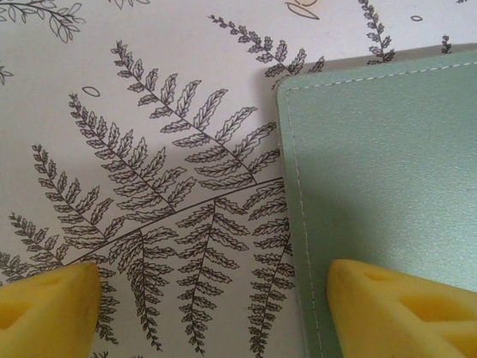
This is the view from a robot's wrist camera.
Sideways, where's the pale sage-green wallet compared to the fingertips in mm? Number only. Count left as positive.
-46

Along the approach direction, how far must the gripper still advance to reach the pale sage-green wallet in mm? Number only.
16

